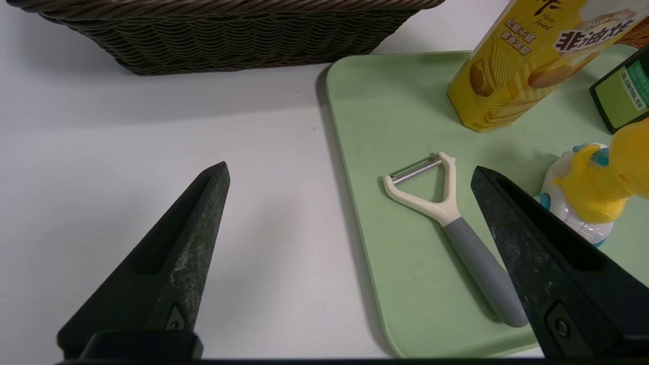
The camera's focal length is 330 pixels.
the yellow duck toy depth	0.238 m
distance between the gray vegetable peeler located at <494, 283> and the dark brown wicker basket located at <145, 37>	0.304 m
